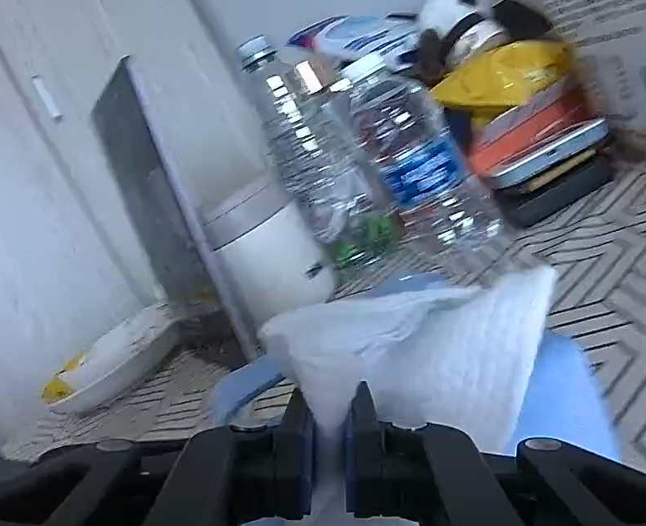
the camera and the spot at (71, 457) more than 0.2m apart?
[a] Yes [b] No
Answer:
b
Who's closer to the camera, the spot at (229, 171) or the spot at (561, 171)?
[a] the spot at (229, 171) [b] the spot at (561, 171)
Answer:
b
Distance between the spot at (71, 457) and the spot at (561, 171) please
[a] 0.394m [b] 0.737m
Answer:
a
